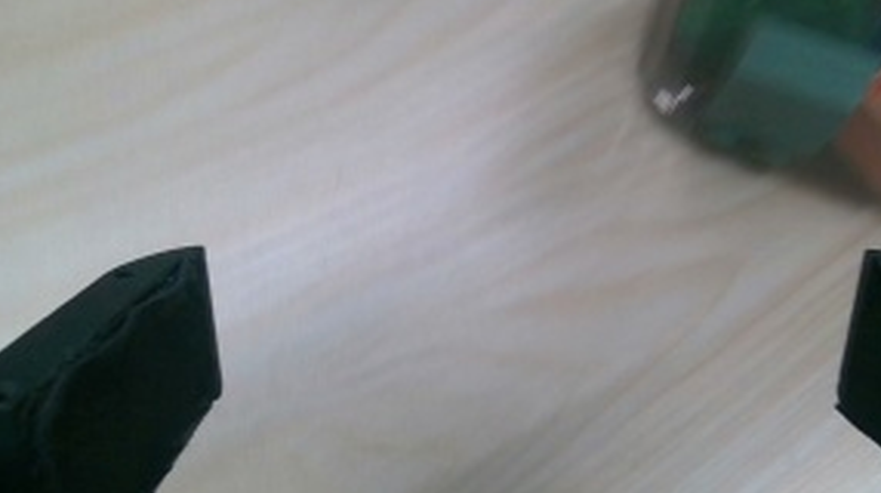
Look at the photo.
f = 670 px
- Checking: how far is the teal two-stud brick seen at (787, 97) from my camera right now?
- 17.6cm
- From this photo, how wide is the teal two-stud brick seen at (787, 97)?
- 3.3cm
